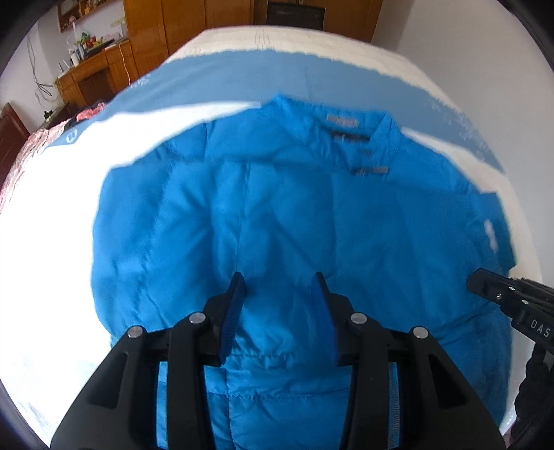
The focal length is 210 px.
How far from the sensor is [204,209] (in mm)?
143

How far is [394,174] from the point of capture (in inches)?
8.55

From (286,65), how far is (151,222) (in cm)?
41.7

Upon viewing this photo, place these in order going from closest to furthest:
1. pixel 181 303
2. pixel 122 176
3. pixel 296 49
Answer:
1. pixel 181 303
2. pixel 122 176
3. pixel 296 49

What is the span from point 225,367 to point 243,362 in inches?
0.51

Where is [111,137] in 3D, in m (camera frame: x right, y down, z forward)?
(-0.248, -0.135, 0.219)

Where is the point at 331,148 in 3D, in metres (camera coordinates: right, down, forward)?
(0.058, -0.087, 0.214)

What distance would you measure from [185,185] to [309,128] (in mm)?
145

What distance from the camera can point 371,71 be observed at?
412 mm

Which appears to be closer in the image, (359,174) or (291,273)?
(291,273)

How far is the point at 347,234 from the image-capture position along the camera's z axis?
146mm

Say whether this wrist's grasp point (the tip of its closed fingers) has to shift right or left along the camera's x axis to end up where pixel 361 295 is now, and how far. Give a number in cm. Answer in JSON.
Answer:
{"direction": "right", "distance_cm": 5.5}

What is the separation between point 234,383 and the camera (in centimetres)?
11.1

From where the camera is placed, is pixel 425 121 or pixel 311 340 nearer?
pixel 311 340

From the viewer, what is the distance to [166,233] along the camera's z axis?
132 millimetres

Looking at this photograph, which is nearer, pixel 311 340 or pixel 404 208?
pixel 311 340

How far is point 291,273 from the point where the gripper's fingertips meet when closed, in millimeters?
11

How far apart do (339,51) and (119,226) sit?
0.719m

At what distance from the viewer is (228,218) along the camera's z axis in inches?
5.62

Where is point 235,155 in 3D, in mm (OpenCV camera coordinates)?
(-42, -71, 194)

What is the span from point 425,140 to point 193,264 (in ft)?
1.265

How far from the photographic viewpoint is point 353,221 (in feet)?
0.494

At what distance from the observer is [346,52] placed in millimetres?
481

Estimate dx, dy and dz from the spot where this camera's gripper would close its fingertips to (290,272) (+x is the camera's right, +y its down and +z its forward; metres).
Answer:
(0.008, -0.007, 0.004)

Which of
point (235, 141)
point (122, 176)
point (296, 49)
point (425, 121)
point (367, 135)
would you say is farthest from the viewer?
point (296, 49)

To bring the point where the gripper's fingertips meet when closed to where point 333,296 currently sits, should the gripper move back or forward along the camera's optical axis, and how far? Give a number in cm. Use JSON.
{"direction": "back", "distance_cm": 3.7}

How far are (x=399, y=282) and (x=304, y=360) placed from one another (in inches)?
3.39
